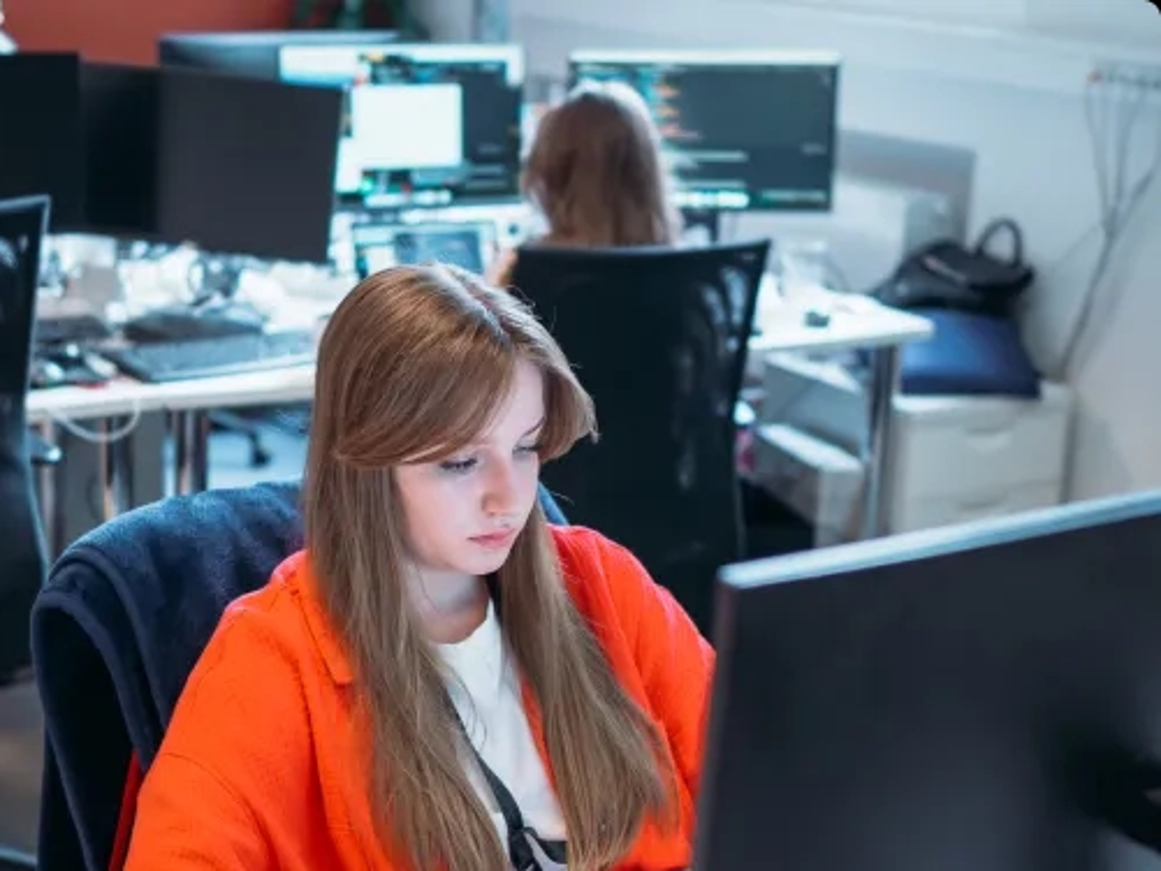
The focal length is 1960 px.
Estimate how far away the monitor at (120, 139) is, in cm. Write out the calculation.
Edges: (120, 65), (120, 236)
Actual size ~ 31.2 cm
Size in pixels = 236 - 65 = 171 px
Distance = focal length * actual size / size in pixels = 1960 * 31.2 / 171 = 357.6 cm
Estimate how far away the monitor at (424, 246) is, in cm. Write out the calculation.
Edges: (352, 252), (496, 246)
Actual size ~ 28.8 cm
Size in pixels = sqrt((496 - 352)**2 + (252 - 246)**2) = 144 px
Distance = focal length * actual size / size in pixels = 1960 * 28.8 / 144 = 392.0 cm
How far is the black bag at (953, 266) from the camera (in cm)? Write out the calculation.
Edges: (872, 294), (1023, 241)
Actual size ~ 34.8 cm
Size in pixels = sqrt((1023 - 872)**2 + (294 - 241)**2) = 160 px
Distance = focal length * actual size / size in pixels = 1960 * 34.8 / 160 = 426.3 cm
